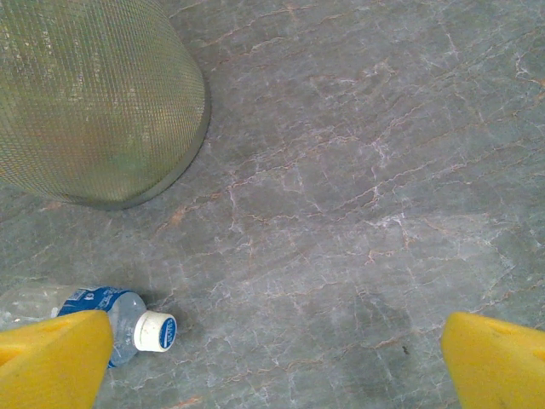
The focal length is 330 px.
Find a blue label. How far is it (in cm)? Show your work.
Location: (167, 334)
Edge pixels: (165, 348), (170, 318)
Apparent size = sqrt((170 - 165)^2 + (348 - 318)^2) = 30 px
Physical size ≈ 2.4 cm
Distance = focal length * physical size / apparent size = 330 * 2.4 / 30 = 26.4 cm
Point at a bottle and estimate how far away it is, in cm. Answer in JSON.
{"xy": [139, 328], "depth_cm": 26.7}
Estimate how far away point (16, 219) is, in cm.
39.5
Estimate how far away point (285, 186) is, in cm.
32.0
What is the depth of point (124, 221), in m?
0.355
